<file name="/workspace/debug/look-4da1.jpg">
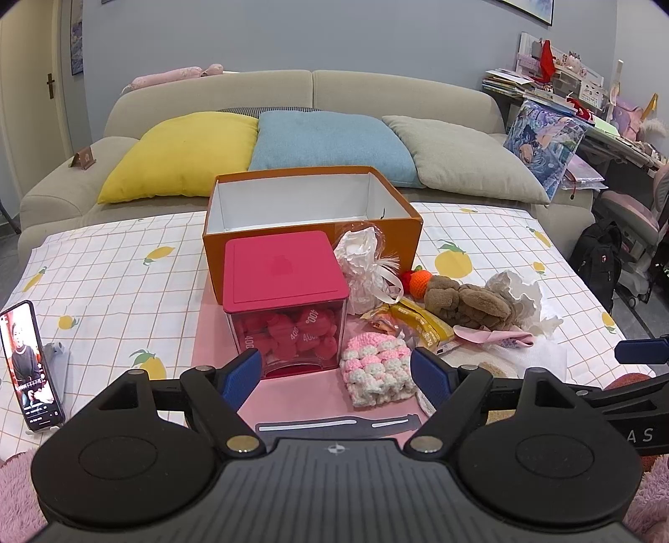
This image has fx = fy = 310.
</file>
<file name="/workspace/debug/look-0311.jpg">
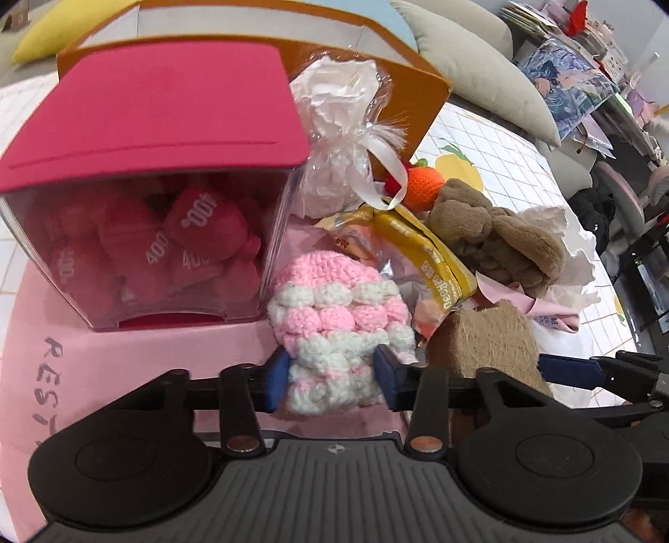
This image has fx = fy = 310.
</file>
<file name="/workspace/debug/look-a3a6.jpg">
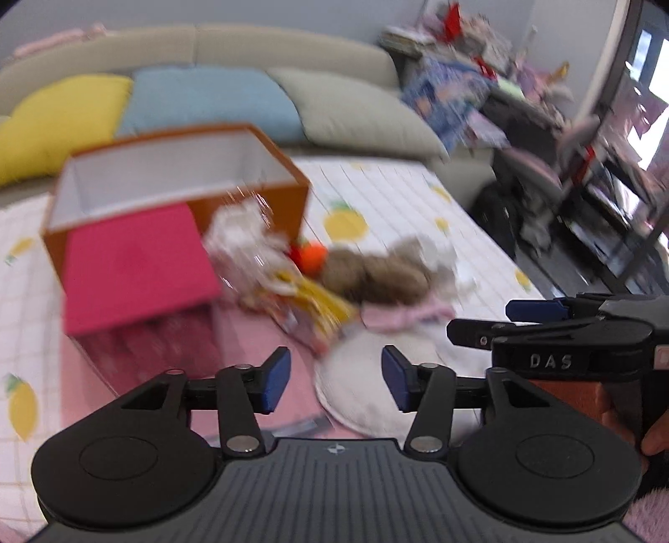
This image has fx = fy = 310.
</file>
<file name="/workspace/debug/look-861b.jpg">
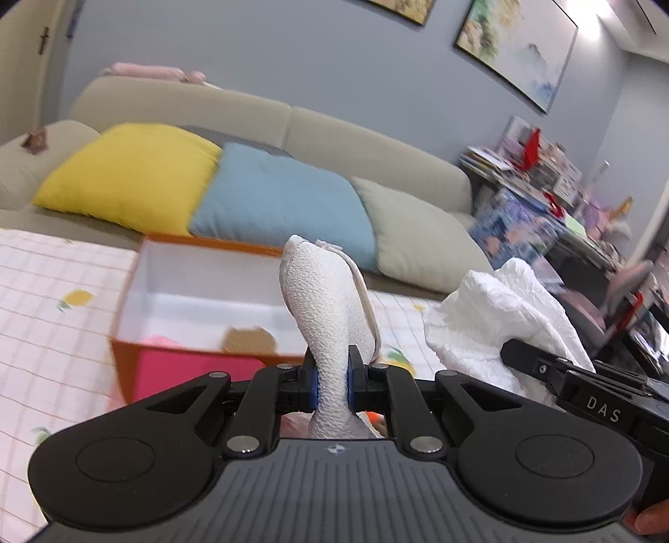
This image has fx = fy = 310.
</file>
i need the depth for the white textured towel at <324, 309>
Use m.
0.134
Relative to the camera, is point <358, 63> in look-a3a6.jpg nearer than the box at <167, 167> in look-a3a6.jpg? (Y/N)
N
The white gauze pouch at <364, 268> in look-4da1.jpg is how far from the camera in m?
0.375
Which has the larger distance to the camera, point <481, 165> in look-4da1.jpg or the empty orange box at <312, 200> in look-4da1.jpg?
point <481, 165> in look-4da1.jpg
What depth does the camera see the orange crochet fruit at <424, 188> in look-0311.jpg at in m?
0.248
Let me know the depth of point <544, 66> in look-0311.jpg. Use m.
0.641
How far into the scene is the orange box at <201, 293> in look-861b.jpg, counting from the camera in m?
0.474
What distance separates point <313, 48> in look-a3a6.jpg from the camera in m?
1.096
